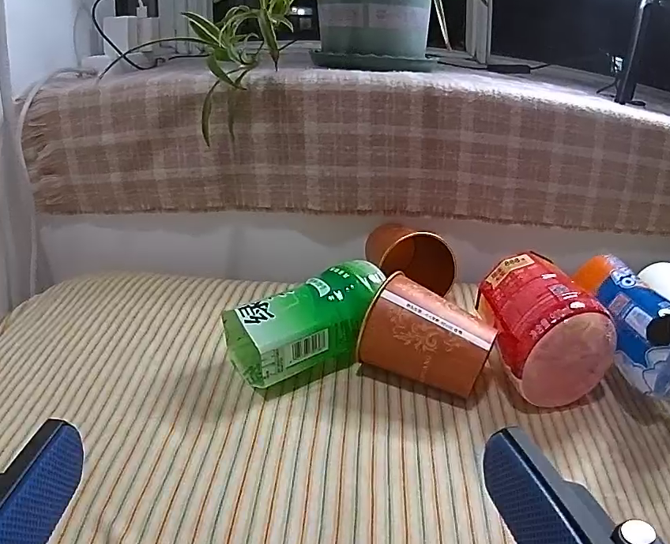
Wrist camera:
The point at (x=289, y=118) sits 41.7 cm from the camera.
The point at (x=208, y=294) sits 43.8 cm from the camera.
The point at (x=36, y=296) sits 42.1 cm from the camera.
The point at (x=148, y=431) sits 28.0 cm from the camera.
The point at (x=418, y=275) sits 42.0 cm from the camera.
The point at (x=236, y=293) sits 44.2 cm from the camera.
